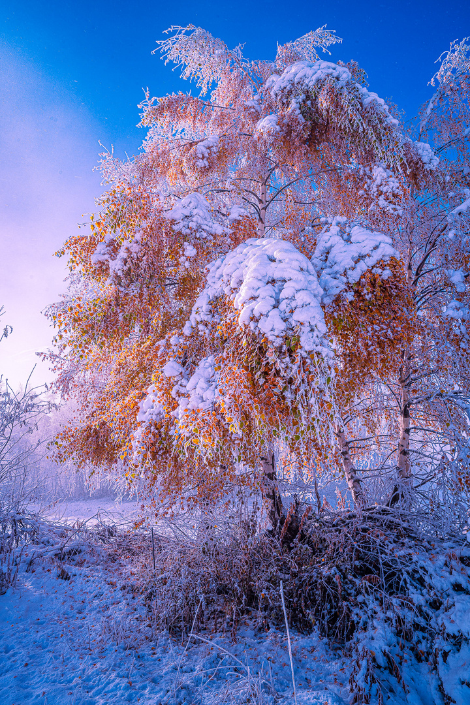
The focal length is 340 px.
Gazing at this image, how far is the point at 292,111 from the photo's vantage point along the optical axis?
206 inches

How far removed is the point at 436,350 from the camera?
4.79 meters

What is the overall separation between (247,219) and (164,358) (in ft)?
9.45

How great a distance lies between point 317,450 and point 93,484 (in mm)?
4633

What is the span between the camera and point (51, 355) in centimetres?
729

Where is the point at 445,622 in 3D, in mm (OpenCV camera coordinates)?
(1800, 2308, 2867)

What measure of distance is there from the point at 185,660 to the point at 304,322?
139 inches

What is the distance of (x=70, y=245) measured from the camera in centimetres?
532

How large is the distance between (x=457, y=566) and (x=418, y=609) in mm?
549

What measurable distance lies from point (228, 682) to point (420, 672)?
5.30 feet

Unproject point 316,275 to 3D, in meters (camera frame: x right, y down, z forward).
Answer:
(1.04, -0.98, 4.26)

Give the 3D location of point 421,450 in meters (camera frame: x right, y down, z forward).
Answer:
(3.24, 1.70, 5.83)

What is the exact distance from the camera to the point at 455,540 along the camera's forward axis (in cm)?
369

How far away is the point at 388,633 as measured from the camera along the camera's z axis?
3027mm

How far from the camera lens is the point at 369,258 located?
13.2 feet

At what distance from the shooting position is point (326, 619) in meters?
3.56

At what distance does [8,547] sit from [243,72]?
943 cm

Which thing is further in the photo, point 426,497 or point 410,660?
point 426,497

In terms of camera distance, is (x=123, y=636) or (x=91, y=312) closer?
(x=123, y=636)

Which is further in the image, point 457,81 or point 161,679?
point 457,81

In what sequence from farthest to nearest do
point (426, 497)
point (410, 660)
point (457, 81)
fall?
point (457, 81) → point (426, 497) → point (410, 660)

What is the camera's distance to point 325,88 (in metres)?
4.94

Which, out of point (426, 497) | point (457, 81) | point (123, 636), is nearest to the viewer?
point (123, 636)
